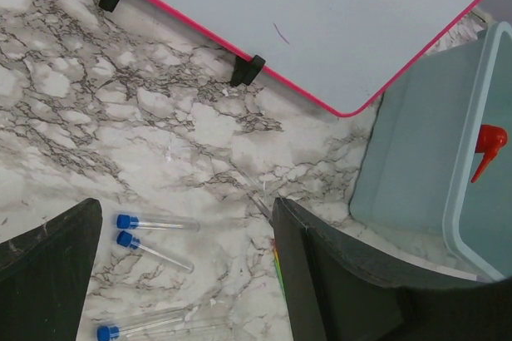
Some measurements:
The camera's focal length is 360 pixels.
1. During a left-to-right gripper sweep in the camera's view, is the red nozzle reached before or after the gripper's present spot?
after
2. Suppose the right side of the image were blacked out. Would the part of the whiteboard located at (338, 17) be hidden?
yes
